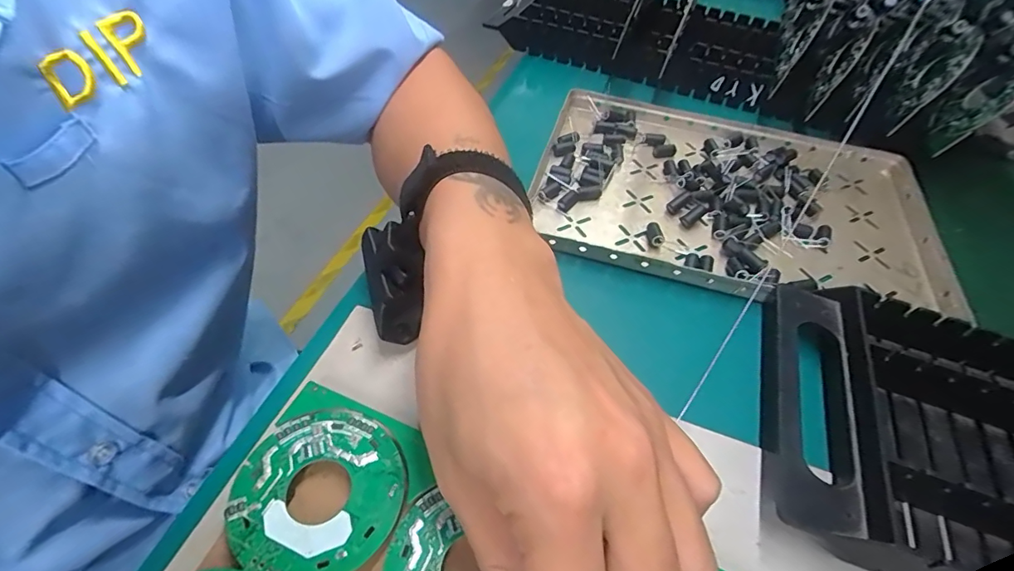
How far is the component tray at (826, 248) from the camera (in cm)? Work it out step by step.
Edge pixels: (528, 193), (958, 281)
Physical size ≈ 32.2 cm
Size in the image = √((958 − 528)² + (281 − 193)²) = 439 px
Focal length ≈ 480 px
Depth = focal length × physical size / size in the image = 480 × 32.2 / 439 = 35.2 cm
